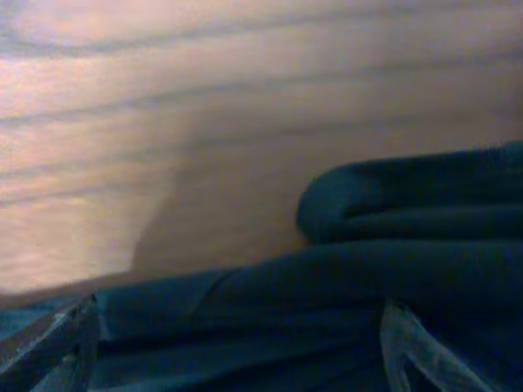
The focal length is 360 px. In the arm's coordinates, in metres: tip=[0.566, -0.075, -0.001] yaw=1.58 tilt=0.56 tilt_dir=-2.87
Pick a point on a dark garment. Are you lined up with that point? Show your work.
Dark garment: at (452, 233)
Spot straight below the gripper: (246, 316)
Gap right in the picture ~ 0.058 m
Gap up in the picture ~ 0.023 m
Picture right, in the arm's axes = (cos(yaw), sin(yaw)) = (cos(1.58), sin(1.58)) = (-0.009, 1.000)
Picture up, in the arm's axes = (-sin(yaw), cos(yaw)) = (-1.000, -0.009)
Move = gap right * picture right + gap up * picture up = 0.058 * (-0.009, 1.000) + 0.023 * (-1.000, -0.009) = (-0.024, 0.058) m
Target = tip + move = (0.566, -0.075) + (-0.024, 0.058) = (0.542, -0.017) m
Length of the move = sqrt((-0.024)**2 + 0.058**2) = 0.063 m
Lined up (within 0.02 m)? 0.063 >= 0.02, so no
